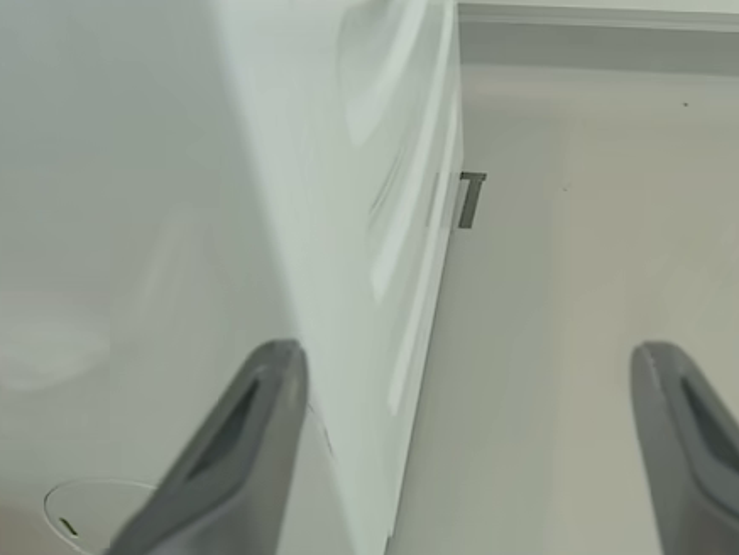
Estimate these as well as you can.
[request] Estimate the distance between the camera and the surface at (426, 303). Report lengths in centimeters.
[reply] approx. 57.4 cm
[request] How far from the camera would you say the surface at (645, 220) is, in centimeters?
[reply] approx. 69.7 cm
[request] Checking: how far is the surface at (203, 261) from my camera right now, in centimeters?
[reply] approx. 27.4 cm
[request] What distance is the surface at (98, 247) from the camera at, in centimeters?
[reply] approx. 27.8 cm
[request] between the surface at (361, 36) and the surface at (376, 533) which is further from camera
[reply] the surface at (376, 533)
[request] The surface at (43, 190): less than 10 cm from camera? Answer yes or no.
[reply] no
